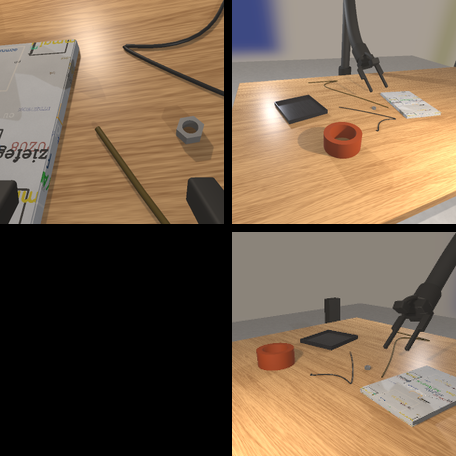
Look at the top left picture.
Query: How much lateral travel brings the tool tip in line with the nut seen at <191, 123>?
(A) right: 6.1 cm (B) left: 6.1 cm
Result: A
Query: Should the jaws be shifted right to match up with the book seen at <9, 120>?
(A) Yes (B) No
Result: B
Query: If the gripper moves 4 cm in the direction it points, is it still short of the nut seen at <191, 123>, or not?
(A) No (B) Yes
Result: B
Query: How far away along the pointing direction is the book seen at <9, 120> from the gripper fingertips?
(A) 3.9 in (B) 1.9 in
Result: A
